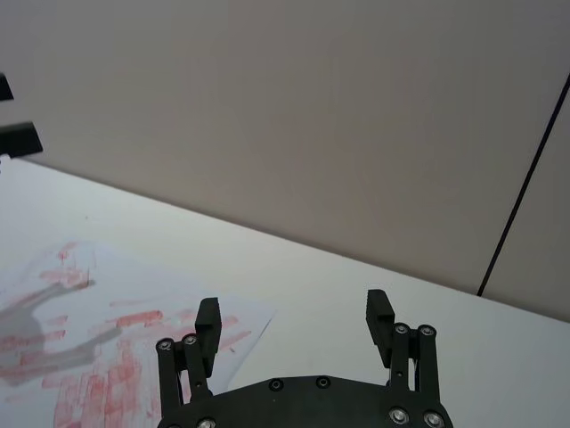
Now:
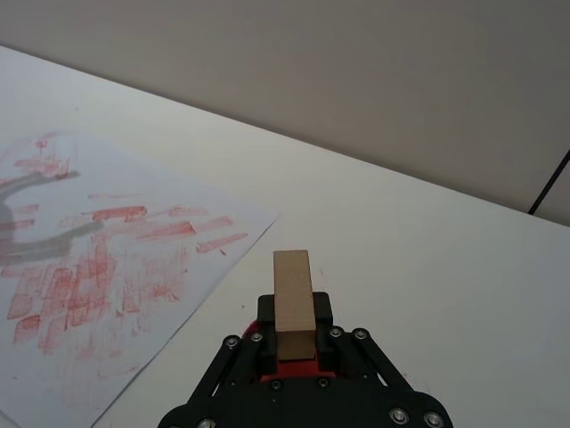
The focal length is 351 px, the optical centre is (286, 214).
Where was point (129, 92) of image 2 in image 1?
[133, 199]
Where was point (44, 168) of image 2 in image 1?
[67, 279]
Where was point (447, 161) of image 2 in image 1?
[410, 253]
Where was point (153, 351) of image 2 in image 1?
out of view
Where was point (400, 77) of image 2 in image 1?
[365, 189]
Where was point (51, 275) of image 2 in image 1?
[86, 383]
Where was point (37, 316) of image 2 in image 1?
[79, 423]
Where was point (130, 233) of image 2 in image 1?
[150, 337]
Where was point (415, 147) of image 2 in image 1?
[383, 242]
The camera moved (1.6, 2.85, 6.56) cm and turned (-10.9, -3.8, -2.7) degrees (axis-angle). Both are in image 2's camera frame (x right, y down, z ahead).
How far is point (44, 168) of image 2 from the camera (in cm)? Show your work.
Same point in image 1: (67, 279)
Lens distortion: small
Corrected for the turn = (67, 279) rotated by (10.9, 3.8, 2.7) degrees = (100, 201)
Disparity in x = 100 - 44 = 56 px
Pixels from centre = 100 - 286 = -186 px
Depth = (focal length * move right - pixels from centre * move ahead) / disparity = (351 * 1.6 - (-186) * 6.56) / 56 = (561.6 - (-1220.16)) / 56 = 1781.76 / 56 = 31.8 cm
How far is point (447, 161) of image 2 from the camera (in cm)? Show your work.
Same point in image 1: (410, 253)
Lens distortion: small
Corrected for the turn = (410, 253) rotated by (10.9, 3.8, 2.7) degrees = (436, 193)
Disparity in y = 193 - 161 = 32 px
Pixels from centre = 193 - 214 = -21 px
Depth = (focal length * move down - pixels from centre * move ahead) / disparity = (351 * 2.85 - (-21) * 6.56) / 32 = (1000.35 - (-137.76)) / 32 = 1138.11 / 32 = 35.6 cm
